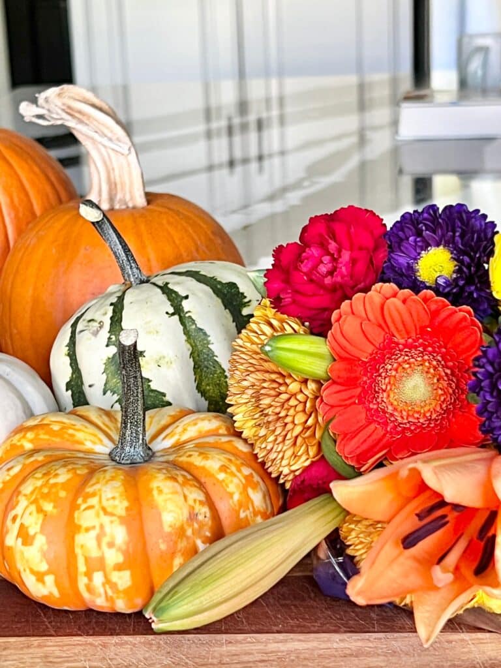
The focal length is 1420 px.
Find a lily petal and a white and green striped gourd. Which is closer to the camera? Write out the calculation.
Lily petal: at (397, 483), depth ~ 54.8 cm
White and green striped gourd: at (164, 328), depth ~ 75.7 cm
Compare the depths: 54.8 < 75.7
Closer to the camera: lily petal
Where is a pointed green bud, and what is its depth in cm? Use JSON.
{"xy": [241, 566], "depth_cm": 57.1}
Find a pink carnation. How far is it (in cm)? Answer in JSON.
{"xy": [327, 265], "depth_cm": 61.7}
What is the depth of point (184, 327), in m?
0.763
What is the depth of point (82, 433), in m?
0.669
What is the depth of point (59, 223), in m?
0.929
